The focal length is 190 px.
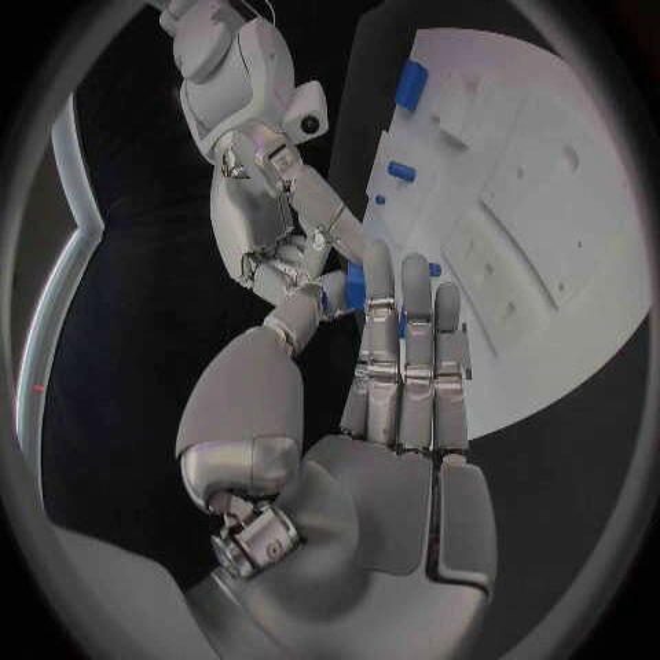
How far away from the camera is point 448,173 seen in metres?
0.16

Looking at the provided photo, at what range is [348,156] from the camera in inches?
17.02

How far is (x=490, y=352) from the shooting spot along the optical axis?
5.83 inches

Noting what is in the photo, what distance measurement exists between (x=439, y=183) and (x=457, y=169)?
3.0 centimetres

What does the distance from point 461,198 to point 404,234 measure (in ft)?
0.34

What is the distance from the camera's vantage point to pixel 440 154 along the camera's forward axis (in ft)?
0.55

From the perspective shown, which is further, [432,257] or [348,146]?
[348,146]

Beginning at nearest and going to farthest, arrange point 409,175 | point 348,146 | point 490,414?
point 490,414 → point 409,175 → point 348,146

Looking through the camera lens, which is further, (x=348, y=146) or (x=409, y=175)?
(x=348, y=146)

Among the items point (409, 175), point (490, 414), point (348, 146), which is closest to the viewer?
point (490, 414)

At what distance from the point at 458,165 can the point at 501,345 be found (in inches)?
6.24

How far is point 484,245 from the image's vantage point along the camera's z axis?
13.6 centimetres

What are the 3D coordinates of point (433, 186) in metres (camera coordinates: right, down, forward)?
(0.124, -0.143, 0.187)

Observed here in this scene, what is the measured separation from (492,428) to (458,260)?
0.15 metres

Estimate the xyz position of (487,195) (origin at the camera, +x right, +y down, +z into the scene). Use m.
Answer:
(0.143, -0.101, 0.122)

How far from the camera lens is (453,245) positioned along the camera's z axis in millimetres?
176

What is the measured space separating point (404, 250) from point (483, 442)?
0.23m

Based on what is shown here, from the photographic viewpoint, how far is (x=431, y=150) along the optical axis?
7.02 inches

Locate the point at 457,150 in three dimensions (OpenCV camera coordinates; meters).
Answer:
(0.138, -0.161, 0.145)

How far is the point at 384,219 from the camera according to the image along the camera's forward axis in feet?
0.96

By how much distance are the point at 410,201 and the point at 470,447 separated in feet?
0.87

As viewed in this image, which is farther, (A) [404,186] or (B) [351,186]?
(B) [351,186]

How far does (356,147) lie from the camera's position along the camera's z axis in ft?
1.24
